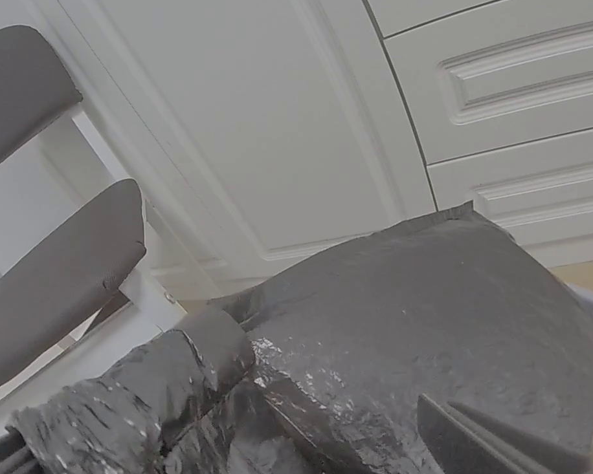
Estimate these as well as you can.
Depth to the point at (135,301), please. (in millimeters)
273
Give me the depth of the point at (390,210). (in millimeters)
530
is the point at (321,152) further away than 800mm from cam
no
What's the length of the vector from the point at (76,55) to the point at (349,130)? (in millimeters)
474
Can you tell me whether the point at (76,55) or the point at (501,38) is closer to the camera?
point at (501,38)
Now find how far the point at (321,152) is from the point at (270,164). (in millimeters)
86
Report the depth value at the point at (349,130). (in millimeters)
453
How long would a straight line from the point at (501,38) to the point at (390,210) be? (in millimeters)
291
